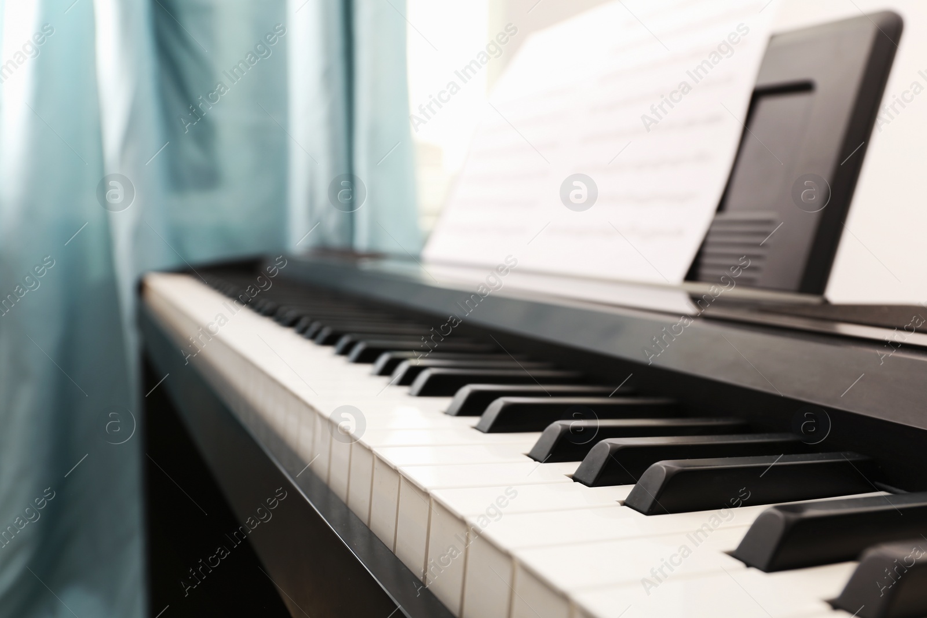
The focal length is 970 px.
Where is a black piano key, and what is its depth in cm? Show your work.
Position in the image: (749, 477)
Opposite edges: (628, 494), (875, 470)
Apparent size = √((875 − 628)² + (494 − 470)²) = 248 px
True size ≈ 8.0 cm
Depth = focal length × true size / apparent size = 970 × 8.0 / 248 = 31.3 cm
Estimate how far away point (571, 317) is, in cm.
46.0
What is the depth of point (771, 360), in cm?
35.8
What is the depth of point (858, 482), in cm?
32.4
